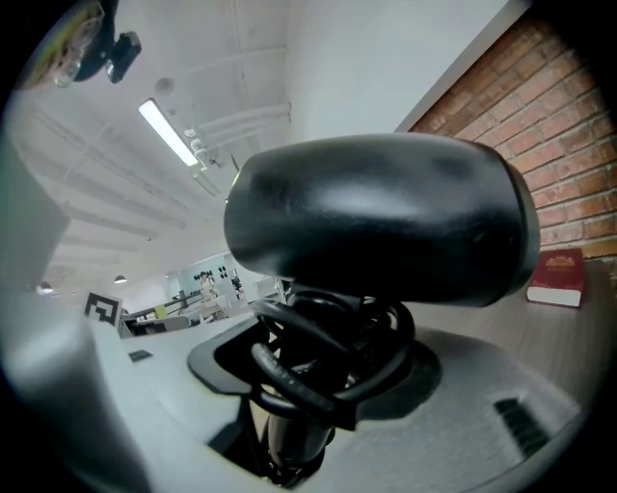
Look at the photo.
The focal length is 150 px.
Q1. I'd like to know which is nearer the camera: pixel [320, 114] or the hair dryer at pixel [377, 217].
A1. the hair dryer at pixel [377, 217]

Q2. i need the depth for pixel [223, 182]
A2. about 248.9 cm

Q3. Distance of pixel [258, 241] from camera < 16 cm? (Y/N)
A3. Y

